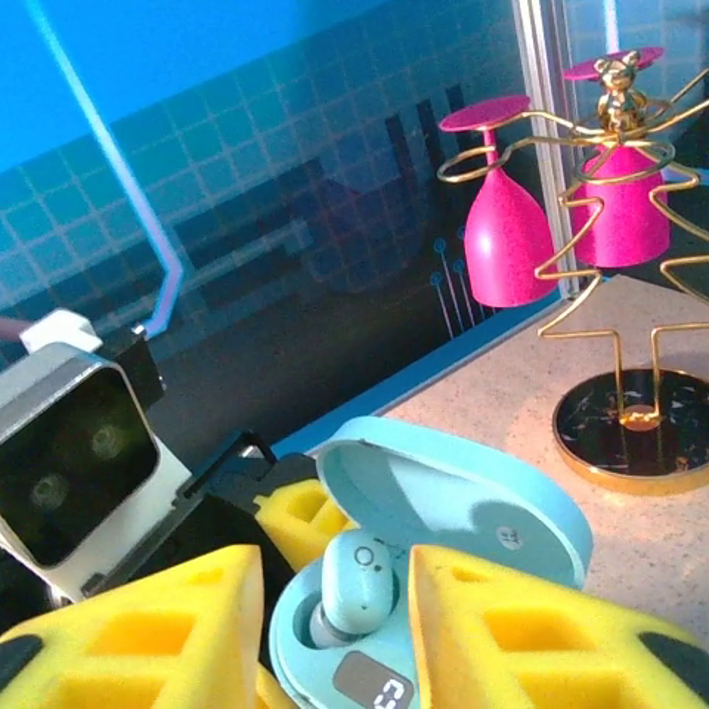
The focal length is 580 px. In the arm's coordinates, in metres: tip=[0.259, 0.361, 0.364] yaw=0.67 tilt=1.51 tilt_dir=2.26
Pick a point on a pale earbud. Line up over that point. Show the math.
Pale earbud: at (356, 606)
Spot straight below the gripper: (395, 697)
Error right in the picture ~ -0.003 m
Error up in the picture ~ 0.012 m
Picture right, in the arm's axes = (cos(yaw), sin(yaw)) = (cos(0.67), sin(0.67)) = (0.784, 0.621)
Picture up, in the arm's axes = (-sin(yaw), cos(yaw)) = (-0.621, 0.784)
Move = error right * picture right + error up * picture up = -0.003 * (0.784, 0.621) + 0.012 * (-0.621, 0.784) = (-0.010, 0.008) m
New position = tip + move = (0.259, 0.361) + (-0.010, 0.008) = (0.249, 0.369) m
Distance to move = sqrt((-0.010)**2 + 0.008**2) = 0.013 m
Lined up before moving (within 0.02 m)? 0.013 < 0.02, so yes
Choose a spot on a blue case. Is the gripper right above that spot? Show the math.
Blue case: at (415, 483)
Spot straight below the gripper: (395, 697)
Error right in the picture ~ 0.015 m
Error up in the picture ~ 0.030 m
Picture right, in the arm's axes = (cos(yaw), sin(yaw)) = (cos(0.67), sin(0.67)) = (0.784, 0.621)
Picture up, in the arm's axes = (-sin(yaw), cos(yaw)) = (-0.621, 0.784)
Move = error right * picture right + error up * picture up = 0.015 * (0.784, 0.621) + 0.030 * (-0.621, 0.784) = (-0.007, 0.033) m
New position = tip + move = (0.259, 0.361) + (-0.007, 0.033) = (0.252, 0.394) m
Distance to move = sqrt((-0.007)**2 + 0.033**2) = 0.034 m
Lined up (within 0.02 m)? 0.034 >= 0.02, so no
